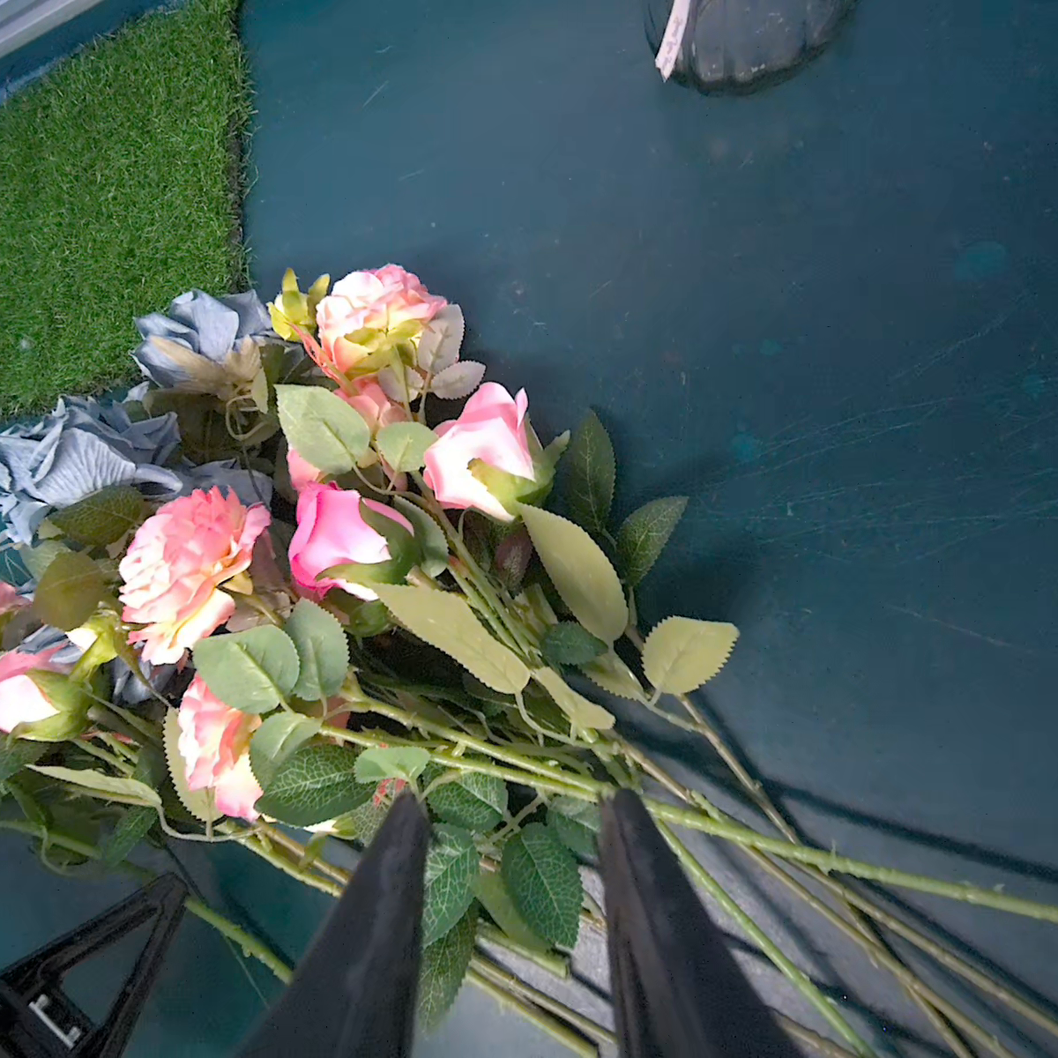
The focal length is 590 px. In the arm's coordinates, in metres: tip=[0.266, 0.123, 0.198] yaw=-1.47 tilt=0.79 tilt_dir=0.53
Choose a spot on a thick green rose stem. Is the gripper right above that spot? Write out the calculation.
Thick green rose stem: at (222, 923)
Where the gripper would land: (677, 727)
Gap right in the image: about -0.256 m
Gap up in the image: about -0.110 m
Image right, in the arm's axes = (cos(yaw), sin(yaw)) = (cos(-1.47), sin(-1.47)) = (0.101, -0.995)
Image up, in the arm's axes = (-sin(yaw), cos(yaw)) = (0.995, 0.101)
Move = gap right * image right + gap up * image up = -0.256 * (0.101, -0.995) + (-0.110) * (0.995, 0.101) = (-0.135, 0.244) m
Target = tip + move = (0.266, 0.123) + (-0.135, 0.244) = (0.131, 0.367) m
Distance to move = sqrt((-0.135)^2 + 0.244^2) = 0.279 m
Lined up (within 0.02 m)? 0.279 >= 0.02, so no
